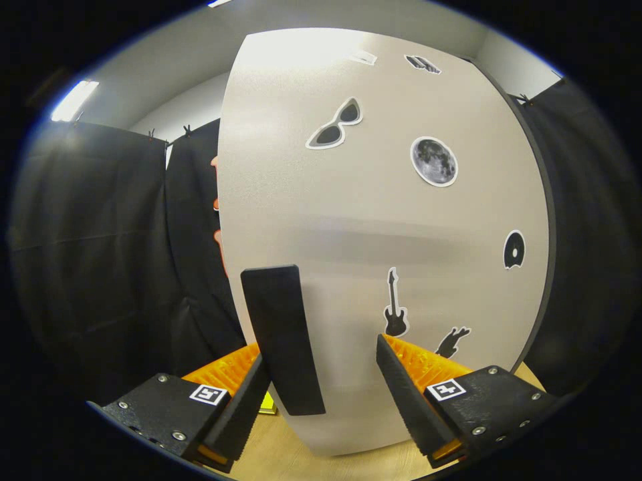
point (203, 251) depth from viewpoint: 82 cm
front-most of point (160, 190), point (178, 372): point (178, 372)
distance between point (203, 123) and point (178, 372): 144 cm
